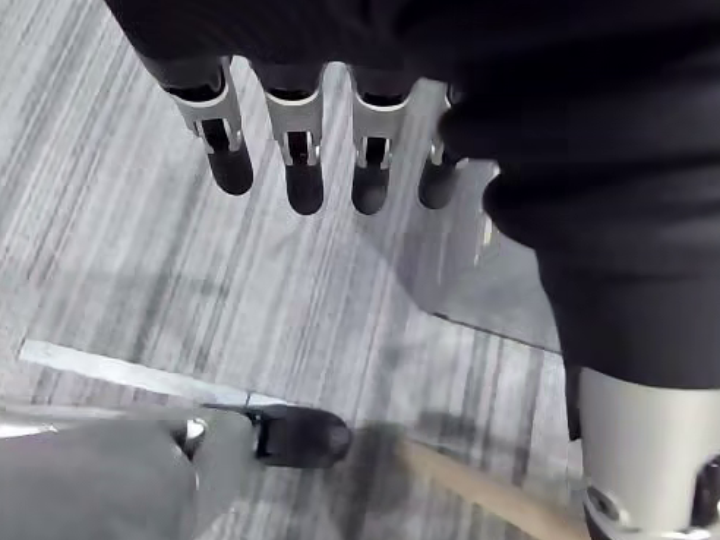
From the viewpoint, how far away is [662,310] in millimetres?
58

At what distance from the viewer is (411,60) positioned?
6.3 cm

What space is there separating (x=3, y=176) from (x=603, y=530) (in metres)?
0.63

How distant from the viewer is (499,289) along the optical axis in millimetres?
479

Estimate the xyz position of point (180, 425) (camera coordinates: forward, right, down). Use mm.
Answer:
(296, -115, 100)

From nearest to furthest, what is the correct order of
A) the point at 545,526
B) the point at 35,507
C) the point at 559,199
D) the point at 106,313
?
1. the point at 559,199
2. the point at 35,507
3. the point at 545,526
4. the point at 106,313

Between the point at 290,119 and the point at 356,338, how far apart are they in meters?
0.42

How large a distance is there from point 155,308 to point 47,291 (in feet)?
0.36

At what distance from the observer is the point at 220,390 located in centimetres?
50.7

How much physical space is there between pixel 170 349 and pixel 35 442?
41.5cm

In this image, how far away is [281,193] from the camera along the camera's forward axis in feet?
1.83

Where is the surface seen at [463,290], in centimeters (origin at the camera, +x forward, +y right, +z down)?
(51.7, 12.3, 2.4)

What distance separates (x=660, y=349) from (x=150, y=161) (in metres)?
0.58

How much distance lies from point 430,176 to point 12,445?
139 millimetres

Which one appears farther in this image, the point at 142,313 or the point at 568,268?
the point at 142,313

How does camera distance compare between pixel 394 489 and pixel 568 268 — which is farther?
pixel 394 489

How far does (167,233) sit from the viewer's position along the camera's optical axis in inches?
20.88

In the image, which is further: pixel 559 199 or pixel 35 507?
pixel 35 507

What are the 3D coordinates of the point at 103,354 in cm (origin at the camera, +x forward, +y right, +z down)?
(50.0, -27.4, 9.1)

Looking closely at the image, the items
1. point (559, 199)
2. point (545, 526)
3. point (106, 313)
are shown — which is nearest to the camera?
point (559, 199)

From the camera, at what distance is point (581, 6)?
0.04m

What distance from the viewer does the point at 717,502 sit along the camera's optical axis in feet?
0.25

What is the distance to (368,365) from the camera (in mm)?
533
